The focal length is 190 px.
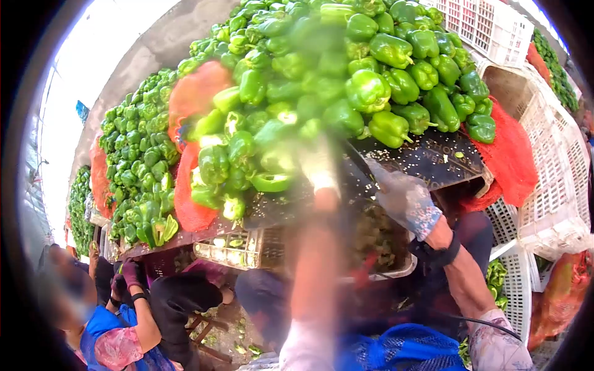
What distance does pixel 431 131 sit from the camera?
448 millimetres

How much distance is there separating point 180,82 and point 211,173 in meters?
0.500

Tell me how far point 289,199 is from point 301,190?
0.040 m

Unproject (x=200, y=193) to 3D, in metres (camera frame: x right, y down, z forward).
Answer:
(-0.331, 0.004, 0.484)

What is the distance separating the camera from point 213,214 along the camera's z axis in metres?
0.524

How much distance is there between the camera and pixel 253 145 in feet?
1.470

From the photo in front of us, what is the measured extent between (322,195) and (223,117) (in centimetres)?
43.1

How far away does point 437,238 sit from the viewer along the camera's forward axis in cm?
23.5

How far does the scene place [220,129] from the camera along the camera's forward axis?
1.773ft

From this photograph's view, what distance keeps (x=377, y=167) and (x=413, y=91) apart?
23.1cm

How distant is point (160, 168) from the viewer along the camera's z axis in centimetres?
65.1

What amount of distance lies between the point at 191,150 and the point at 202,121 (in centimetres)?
11.4

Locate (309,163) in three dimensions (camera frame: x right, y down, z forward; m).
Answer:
(-0.009, -0.065, 0.437)

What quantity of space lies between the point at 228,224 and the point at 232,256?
9.6cm

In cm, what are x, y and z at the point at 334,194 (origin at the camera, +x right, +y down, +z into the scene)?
(4.0, 0.6, 35.9)

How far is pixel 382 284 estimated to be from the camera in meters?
0.591

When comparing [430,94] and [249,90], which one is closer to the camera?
[430,94]

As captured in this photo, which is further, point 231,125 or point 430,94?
point 231,125

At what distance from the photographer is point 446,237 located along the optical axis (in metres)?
0.236

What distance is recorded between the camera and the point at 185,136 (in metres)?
0.624
